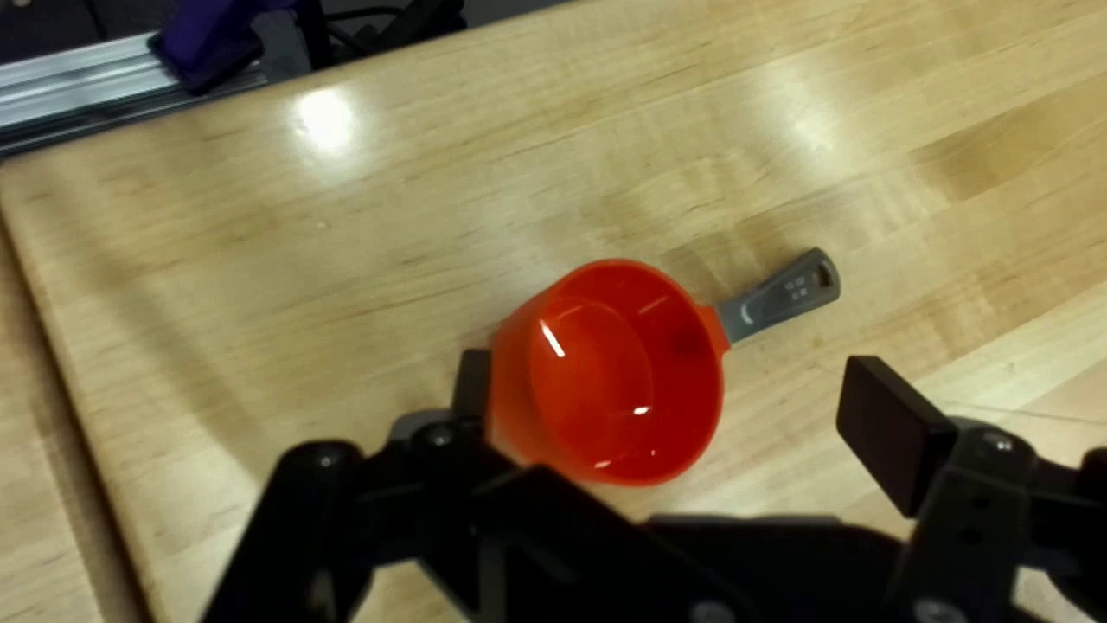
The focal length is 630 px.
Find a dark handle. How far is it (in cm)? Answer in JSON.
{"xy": [801, 288], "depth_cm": 22.5}
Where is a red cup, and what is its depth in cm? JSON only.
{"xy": [609, 347], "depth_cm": 19.7}
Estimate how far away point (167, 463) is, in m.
0.180
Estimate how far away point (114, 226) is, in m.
0.188
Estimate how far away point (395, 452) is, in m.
0.119
